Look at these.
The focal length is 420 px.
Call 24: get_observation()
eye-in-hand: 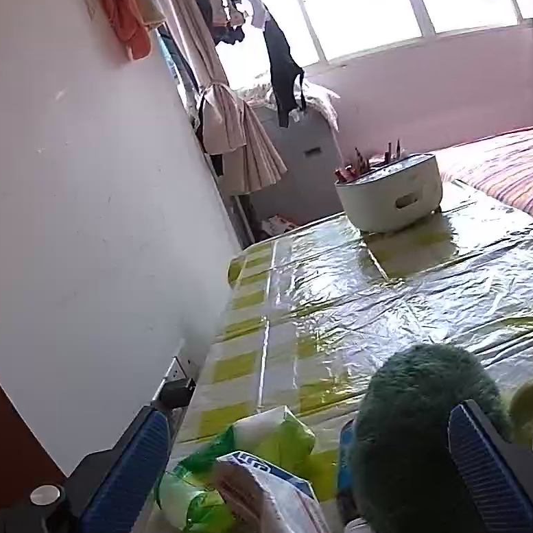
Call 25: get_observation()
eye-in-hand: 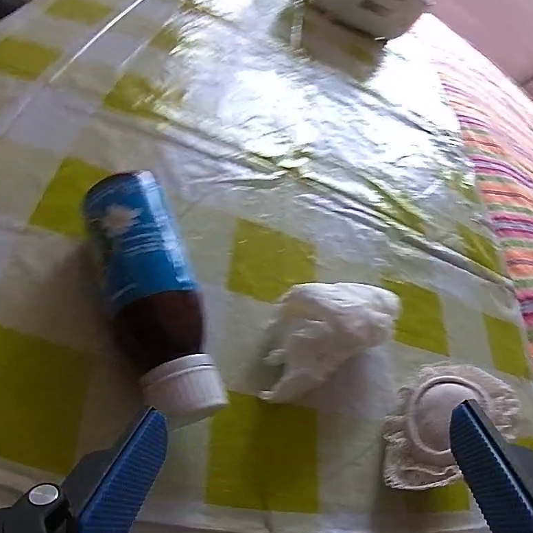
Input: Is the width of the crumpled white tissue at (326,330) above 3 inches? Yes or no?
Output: No
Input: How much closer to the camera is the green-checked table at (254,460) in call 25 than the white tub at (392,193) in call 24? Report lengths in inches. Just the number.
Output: 23.0
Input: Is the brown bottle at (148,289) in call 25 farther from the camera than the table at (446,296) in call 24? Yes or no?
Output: No
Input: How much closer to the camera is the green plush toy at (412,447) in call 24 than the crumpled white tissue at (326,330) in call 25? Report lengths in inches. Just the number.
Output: 1.2
